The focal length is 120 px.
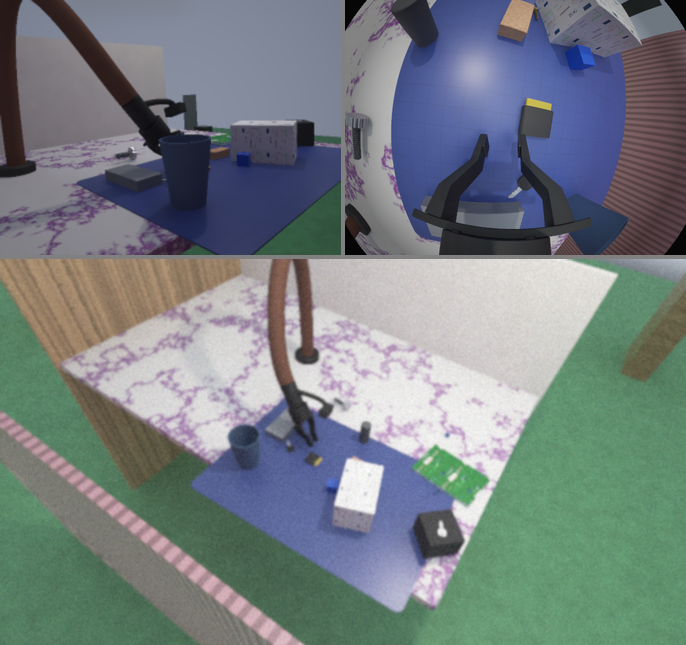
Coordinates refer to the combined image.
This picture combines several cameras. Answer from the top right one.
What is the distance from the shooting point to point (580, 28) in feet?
0.307

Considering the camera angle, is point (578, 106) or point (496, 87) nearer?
point (496, 87)

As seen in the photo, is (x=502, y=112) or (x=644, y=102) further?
(x=644, y=102)

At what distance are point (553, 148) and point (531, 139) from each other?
0.117ft

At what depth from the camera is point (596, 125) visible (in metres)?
0.174

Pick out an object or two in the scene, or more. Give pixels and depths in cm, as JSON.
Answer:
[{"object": "key", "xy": [521, 186], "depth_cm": 13.8}, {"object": "box", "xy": [516, 20], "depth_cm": 9.9}, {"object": "cylinder", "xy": [424, 31], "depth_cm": 6.9}, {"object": "cup", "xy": [599, 227], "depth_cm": 8.8}, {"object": "bolt", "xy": [535, 13], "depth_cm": 11.9}, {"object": "plug", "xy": [535, 119], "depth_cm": 12.8}]

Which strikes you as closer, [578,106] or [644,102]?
[578,106]

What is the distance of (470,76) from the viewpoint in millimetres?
113

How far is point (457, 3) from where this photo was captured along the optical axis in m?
0.092

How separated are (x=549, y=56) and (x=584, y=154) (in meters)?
0.154

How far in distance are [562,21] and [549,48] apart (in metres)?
0.044

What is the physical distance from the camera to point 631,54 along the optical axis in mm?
292

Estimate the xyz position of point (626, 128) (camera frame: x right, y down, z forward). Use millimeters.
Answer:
(444, 5, 344)

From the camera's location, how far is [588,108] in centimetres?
16.4

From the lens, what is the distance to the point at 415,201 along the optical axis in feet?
0.334

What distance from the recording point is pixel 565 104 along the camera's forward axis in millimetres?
149

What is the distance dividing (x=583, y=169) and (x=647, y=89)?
450 millimetres

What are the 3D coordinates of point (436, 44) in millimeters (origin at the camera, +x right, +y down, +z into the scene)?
(-91, -96, 96)
